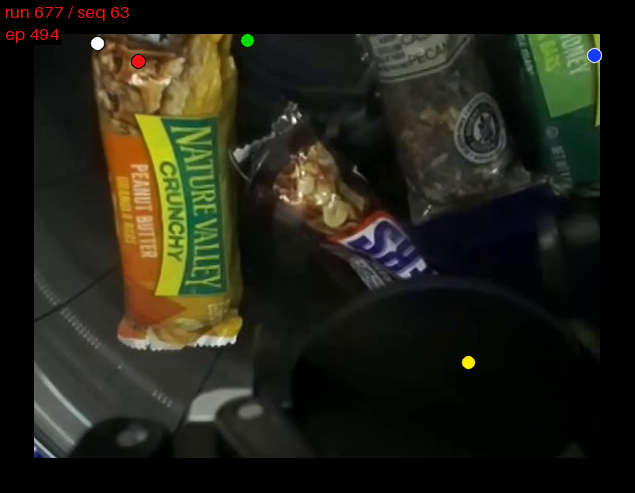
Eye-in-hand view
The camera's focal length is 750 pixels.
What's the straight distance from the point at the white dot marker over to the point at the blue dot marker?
It's about 0.142 m.
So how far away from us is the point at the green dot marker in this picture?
The point at the green dot marker sits about 0.236 m away.
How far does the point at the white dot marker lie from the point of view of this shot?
Its depth is about 0.224 m.
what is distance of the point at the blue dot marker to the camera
Close to 0.210 m.
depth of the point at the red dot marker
Approximately 0.221 m.
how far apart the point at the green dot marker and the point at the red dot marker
Estimated: 0.035 m.
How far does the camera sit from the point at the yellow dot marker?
The camera is 0.148 m from the point at the yellow dot marker.
